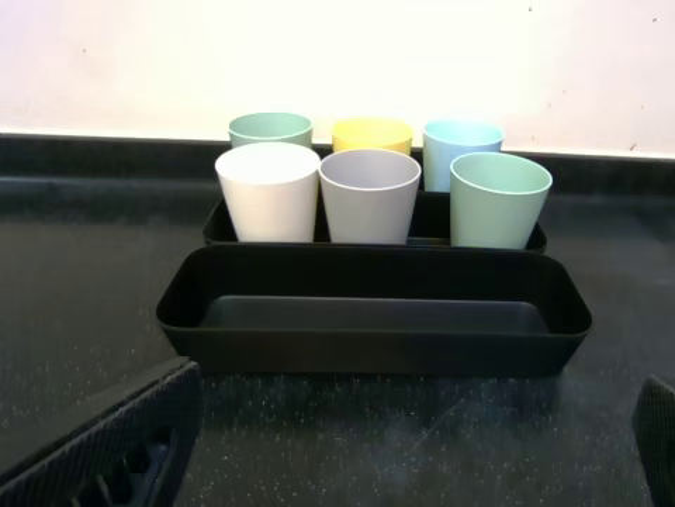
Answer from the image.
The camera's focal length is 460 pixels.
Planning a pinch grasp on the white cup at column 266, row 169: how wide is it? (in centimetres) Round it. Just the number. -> 7
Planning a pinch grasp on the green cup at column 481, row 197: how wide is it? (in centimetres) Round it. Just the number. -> 7
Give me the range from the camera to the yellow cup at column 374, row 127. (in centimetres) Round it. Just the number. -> 47
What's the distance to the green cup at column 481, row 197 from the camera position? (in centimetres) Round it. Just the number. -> 34
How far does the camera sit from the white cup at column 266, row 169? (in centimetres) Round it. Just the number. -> 37
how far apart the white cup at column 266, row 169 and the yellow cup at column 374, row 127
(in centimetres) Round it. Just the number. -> 14
